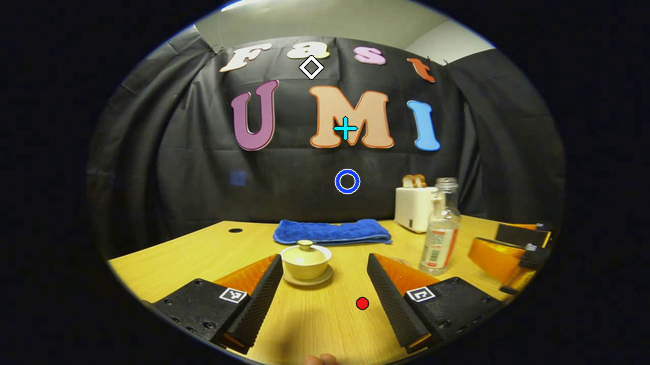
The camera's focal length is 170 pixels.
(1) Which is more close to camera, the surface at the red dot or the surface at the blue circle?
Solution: the surface at the red dot
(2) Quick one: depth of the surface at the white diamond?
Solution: 554 mm
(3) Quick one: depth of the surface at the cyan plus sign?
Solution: 565 mm
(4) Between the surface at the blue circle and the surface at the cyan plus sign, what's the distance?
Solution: 226 mm
